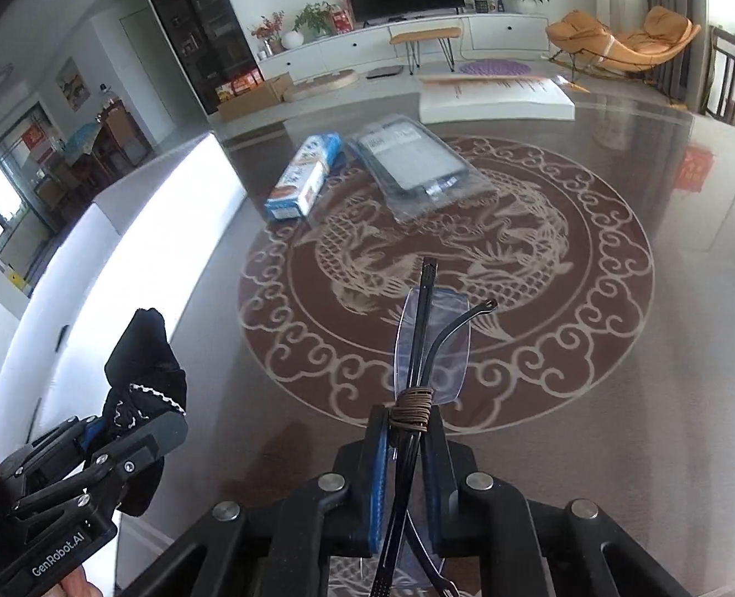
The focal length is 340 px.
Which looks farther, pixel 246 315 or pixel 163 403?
pixel 246 315

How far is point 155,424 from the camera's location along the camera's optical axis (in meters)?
0.129

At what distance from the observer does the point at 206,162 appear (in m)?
0.345

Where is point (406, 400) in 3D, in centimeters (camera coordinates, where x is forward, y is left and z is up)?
(10.2, -1.2, -3.2)

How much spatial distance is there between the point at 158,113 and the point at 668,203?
16.393ft

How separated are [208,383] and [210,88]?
11.900 feet

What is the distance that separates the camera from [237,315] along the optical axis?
0.942 feet

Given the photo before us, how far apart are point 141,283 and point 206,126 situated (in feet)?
11.424

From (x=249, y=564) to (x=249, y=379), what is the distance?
0.645 feet

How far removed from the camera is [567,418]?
161 mm

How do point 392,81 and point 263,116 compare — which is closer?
point 392,81

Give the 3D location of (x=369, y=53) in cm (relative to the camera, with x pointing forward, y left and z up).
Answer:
(225.8, 3.7, 200.2)

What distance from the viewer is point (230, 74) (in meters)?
2.582

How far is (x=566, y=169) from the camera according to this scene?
288mm

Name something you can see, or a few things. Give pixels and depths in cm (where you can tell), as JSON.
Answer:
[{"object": "clear plastic packet", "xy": [418, 170]}, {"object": "flat white box", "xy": [495, 98], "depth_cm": 37.2}, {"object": "brown cord", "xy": [410, 408]}, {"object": "glasses", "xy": [419, 344]}]

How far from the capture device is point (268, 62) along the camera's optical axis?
95.58 inches

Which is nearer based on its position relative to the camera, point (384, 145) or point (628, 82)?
point (384, 145)

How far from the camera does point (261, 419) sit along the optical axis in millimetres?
219
